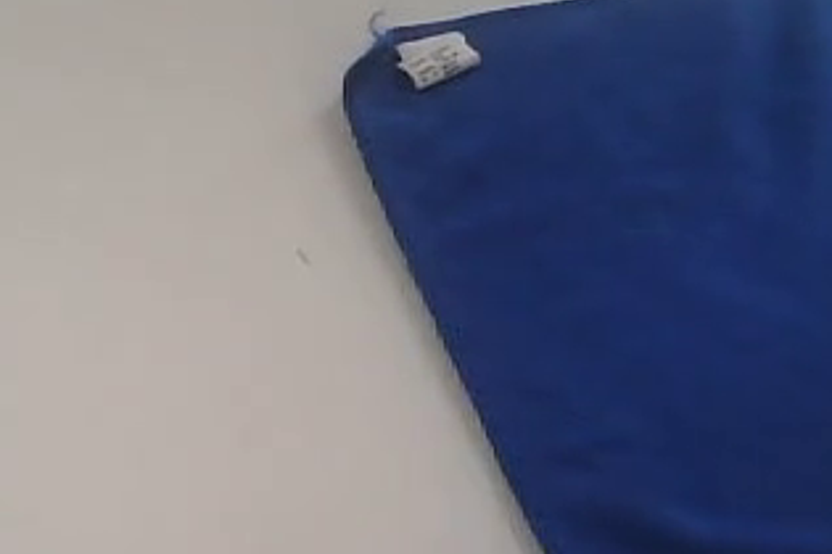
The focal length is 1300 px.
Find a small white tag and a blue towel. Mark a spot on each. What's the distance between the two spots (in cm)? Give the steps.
Small white tag: at (431, 59), depth ~ 46.2 cm
Blue towel: at (732, 222), depth ~ 42.6 cm
Offset in the image plane ~ 11.2 cm
Depth offset = 46.2 - 42.6 = 3.6 cm
Total distance = sqrt(offset in the image plane**2 + depth offset**2) = sqrt(11.2**2 + 3.6**2) = 11.8 cm
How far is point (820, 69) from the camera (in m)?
0.46
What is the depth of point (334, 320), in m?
0.41
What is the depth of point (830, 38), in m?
0.46
